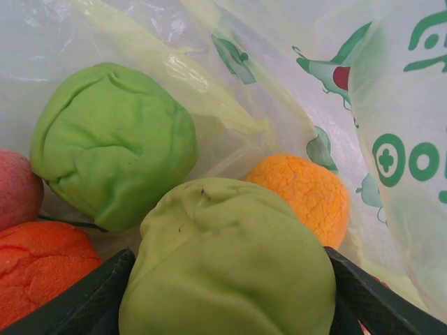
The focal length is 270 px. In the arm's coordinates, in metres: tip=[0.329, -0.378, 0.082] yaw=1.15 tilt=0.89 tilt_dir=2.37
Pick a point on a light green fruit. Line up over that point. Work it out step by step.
Light green fruit: pixel (230, 265)
Spot straight below the gripper: (226, 262)
Offset right in the picture ≈ -0.010 m
Offset up in the picture ≈ -0.001 m
Picture right, in the arm's axes = (cos(yaw), sin(yaw)) = (cos(1.15), sin(1.15)) = (0.408, 0.913)
Picture up, in the arm's axes = (-sin(yaw), cos(yaw)) = (-0.913, 0.408)
Move = offset right · picture right + offset up · picture up = -0.010 · (0.408, 0.913) + (-0.001) · (-0.913, 0.408) = (-0.003, -0.010) m
Goal = tip + move = (0.329, -0.378) + (-0.003, -0.010) = (0.326, -0.388) m
Distance to move = √((-0.003)² + (-0.010)²) = 0.010 m
Already lined up (within 0.02 m)? 0.010 < 0.02, so yes
